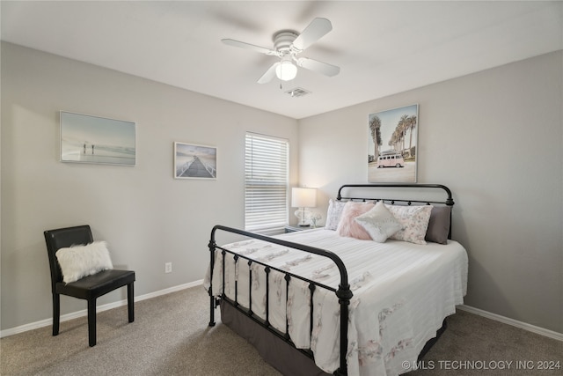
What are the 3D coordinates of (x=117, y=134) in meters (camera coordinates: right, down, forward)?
(-1.78, -0.58, 2.70)

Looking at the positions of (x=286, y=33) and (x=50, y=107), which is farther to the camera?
(x=50, y=107)

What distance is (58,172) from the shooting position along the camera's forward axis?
239 centimetres

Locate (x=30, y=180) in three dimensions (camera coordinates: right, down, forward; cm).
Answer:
(-227, -7, 225)

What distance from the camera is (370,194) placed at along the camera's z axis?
3.52m

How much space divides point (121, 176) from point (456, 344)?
11.9 ft

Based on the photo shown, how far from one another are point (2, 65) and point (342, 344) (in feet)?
11.1

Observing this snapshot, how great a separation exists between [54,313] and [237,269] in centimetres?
167

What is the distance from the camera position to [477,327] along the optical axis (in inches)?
94.0

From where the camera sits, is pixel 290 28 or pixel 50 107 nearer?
pixel 290 28

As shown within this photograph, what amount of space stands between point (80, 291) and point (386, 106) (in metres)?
3.87

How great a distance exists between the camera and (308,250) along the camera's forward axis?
4.72 feet

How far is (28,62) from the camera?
2.24 metres

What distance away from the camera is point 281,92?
130 inches

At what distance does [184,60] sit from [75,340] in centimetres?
270

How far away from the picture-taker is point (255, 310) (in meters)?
1.91

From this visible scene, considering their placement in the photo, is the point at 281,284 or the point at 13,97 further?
the point at 13,97

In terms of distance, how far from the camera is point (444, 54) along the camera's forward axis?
2299 mm

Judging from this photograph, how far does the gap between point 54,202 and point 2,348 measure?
120cm

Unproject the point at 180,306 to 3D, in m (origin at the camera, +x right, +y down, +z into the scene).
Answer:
(-1.10, 1.30, 2.73)

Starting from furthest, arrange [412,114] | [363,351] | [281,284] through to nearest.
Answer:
[412,114] → [281,284] → [363,351]

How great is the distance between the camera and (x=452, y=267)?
220 centimetres

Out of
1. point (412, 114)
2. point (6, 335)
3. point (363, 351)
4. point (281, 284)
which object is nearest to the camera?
point (363, 351)
